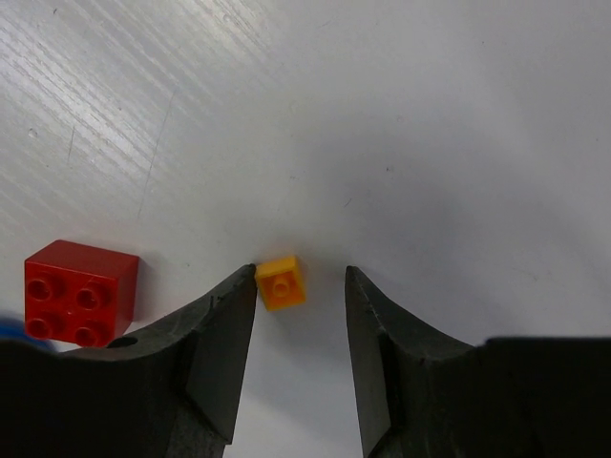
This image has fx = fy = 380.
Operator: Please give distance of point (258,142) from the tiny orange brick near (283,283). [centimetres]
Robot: Approximately 5.3 centimetres
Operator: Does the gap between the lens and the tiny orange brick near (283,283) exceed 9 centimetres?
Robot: Yes
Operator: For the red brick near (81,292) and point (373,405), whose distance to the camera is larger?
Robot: The red brick near (81,292)
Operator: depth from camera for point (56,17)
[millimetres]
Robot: Approximately 117 millimetres
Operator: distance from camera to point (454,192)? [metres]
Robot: Approximately 0.141 metres
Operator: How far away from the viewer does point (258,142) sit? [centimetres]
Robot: Approximately 13.3 centimetres
